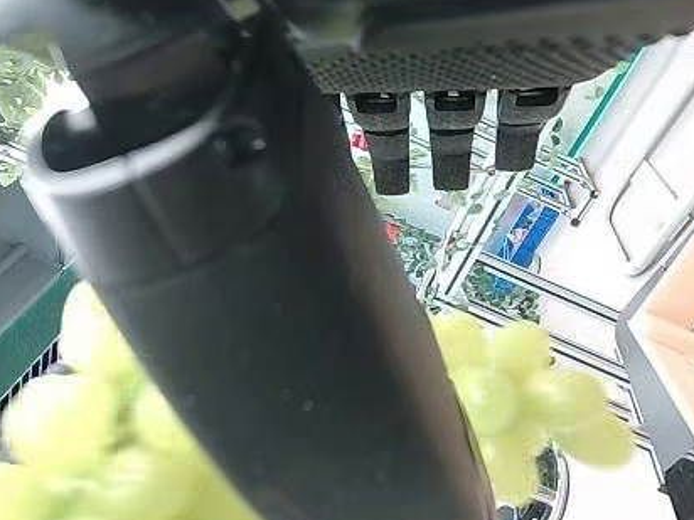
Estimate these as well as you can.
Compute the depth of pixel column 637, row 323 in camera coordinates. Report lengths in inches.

Around 21.0 in.

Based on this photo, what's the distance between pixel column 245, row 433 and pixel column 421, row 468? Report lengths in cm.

3.0 cm or so.

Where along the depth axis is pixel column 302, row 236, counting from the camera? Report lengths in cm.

6.3 cm.

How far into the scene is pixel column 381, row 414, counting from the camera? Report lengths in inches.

About 3.1 in from the camera.

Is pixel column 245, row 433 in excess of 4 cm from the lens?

Yes.

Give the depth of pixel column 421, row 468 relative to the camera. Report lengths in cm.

8.5 cm, roughly.

